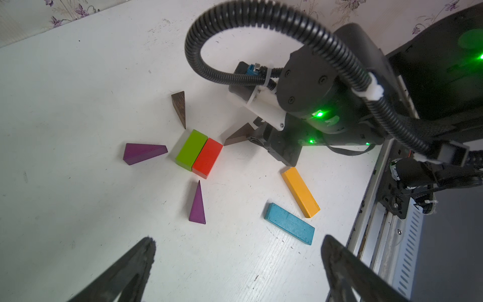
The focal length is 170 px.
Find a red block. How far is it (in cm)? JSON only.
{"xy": [212, 149], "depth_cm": 29.7}
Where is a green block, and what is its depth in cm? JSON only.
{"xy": [190, 151], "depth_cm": 28.6}
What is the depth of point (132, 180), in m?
0.277
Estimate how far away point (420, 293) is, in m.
0.325
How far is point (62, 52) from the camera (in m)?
0.327
